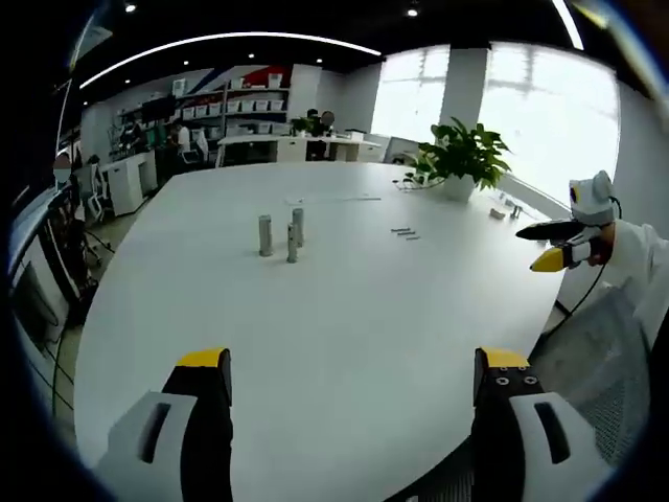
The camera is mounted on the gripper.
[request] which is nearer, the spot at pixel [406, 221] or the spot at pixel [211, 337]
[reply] the spot at pixel [211, 337]
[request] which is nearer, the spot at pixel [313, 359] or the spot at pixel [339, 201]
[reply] the spot at pixel [313, 359]
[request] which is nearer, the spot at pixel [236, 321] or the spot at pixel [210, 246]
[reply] the spot at pixel [236, 321]
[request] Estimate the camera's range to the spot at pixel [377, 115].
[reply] 368.5cm
